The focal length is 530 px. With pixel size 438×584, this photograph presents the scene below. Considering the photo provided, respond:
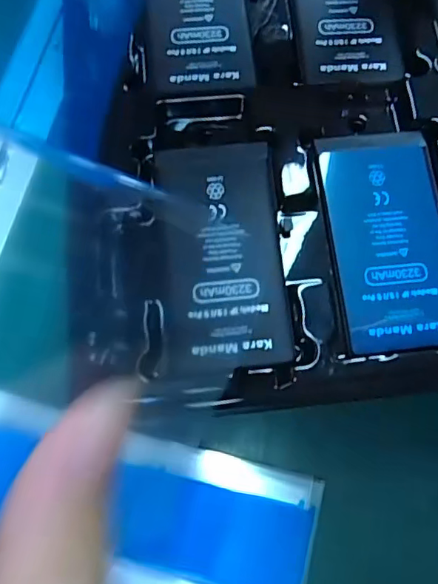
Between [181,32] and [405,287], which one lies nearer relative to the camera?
[405,287]

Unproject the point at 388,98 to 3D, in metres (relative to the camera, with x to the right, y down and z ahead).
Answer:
(0.070, -0.080, 0.211)

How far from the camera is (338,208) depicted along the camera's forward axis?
198 mm

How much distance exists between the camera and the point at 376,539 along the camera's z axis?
0.291 metres

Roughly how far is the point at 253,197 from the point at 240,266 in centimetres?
2.8

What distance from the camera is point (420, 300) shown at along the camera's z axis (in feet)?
0.618

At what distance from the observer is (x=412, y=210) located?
0.644 feet

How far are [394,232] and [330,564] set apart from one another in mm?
192

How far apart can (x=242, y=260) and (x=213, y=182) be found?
0.108ft

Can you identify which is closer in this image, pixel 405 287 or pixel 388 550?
pixel 405 287

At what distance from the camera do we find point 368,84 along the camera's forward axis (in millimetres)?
211

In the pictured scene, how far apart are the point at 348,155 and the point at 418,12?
0.076m

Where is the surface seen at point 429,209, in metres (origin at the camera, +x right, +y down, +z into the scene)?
(0.081, -0.032, 0.197)

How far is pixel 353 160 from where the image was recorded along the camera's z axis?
0.202m

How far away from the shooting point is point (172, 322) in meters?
0.187

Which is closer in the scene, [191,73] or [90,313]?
[90,313]

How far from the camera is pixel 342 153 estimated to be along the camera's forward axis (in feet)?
0.666

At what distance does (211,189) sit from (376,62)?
0.089 metres

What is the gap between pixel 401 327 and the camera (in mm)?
186

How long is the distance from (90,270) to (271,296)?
66 mm

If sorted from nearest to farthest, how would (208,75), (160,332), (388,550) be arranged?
(160,332)
(208,75)
(388,550)

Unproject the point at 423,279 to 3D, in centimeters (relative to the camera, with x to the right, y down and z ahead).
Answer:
(7.5, -0.5, 19.0)

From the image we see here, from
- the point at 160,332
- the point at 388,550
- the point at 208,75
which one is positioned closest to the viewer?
the point at 160,332
